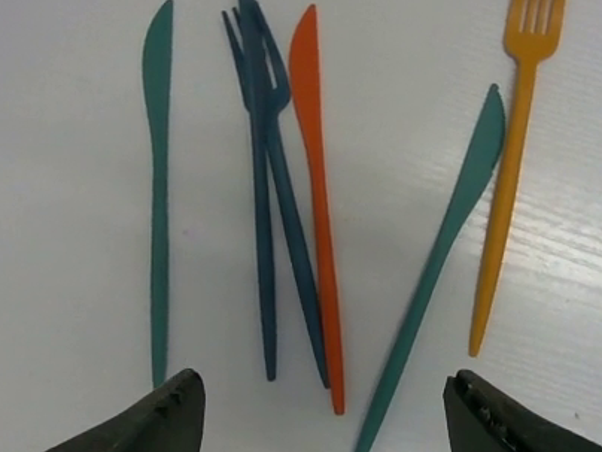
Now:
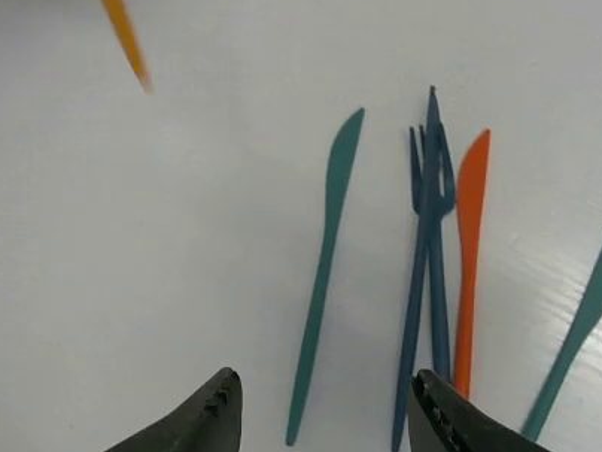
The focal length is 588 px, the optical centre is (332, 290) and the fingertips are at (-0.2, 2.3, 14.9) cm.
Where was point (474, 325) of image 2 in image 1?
[331, 225]
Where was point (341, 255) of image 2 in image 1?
[175, 176]
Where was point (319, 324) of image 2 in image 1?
[167, 257]
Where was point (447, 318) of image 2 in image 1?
[301, 222]
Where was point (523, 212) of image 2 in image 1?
[365, 93]
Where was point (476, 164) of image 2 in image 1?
[305, 47]
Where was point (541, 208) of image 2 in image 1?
[384, 85]
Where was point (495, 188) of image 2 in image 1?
[329, 70]
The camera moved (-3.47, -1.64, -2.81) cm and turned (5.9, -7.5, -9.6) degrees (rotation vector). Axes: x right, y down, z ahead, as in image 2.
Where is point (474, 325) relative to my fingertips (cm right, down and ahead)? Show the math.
Match in image 1: (331, 225)
Lens distortion: small
With the camera's turn undone = (331, 225) rotated by (-5.9, 7.5, 9.6) degrees = (414, 293)
Parallax in x = 414 - 474 = -60 px
Pixels from centre = 414 - 332 = 82 px
Depth = (focal length · move right - pixels from centre · move ahead) / parallax = (588 · (-3.47) - 82 · (-2.81)) / (-60) = (-2040.36 - (-230.42)) / (-60) = -1809.94 / (-60) = 30.2 cm
Right of the camera = (x - centre x) · depth / focal length = (474 - 332) · 30.2 / 588 = 7.3 cm
Down from the camera = (y - centre y) · depth / focal length = (325 - 290) · 30.2 / 588 = 1.8 cm
Offset = (right, down, depth) - fingertips = (7.3, 1.8, 30.2) - (-0.2, 2.3, 14.9) = (7.5, -0.5, 15.3) cm
Would closing now pinch that exact spot? no
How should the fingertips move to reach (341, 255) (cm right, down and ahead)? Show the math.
Match in image 1: (175, 176)
Lens distortion: small
With the camera's turn undone = (175, 176) rotated by (-5.9, 7.5, 9.6) degrees = (272, 222)
Parallax in x = 272 - 341 = -69 px
Pixels from centre = 272 - 332 = -60 px
Depth = (focal length · move right - pixels from centre · move ahead) / parallax = (588 · (-3.47) - (-60) · (-2.81)) / (-69) = (-2040.36 - 168.6) / (-69) = -2208.96 / (-69) = 32.0 cm
Right of the camera = (x - centre x) · depth / focal length = (341 - 332) · 32.0 / 588 = 0.5 cm
Down from the camera = (y - centre y) · depth / focal length = (255 - 290) · 32.0 / 588 = -1.9 cm
Offset = (right, down, depth) - fingertips = (0.5, -1.9, 32.0) - (-0.2, 2.3, 14.9) = (0.7, -4.2, 17.1) cm
Would closing now pinch that exact spot? no
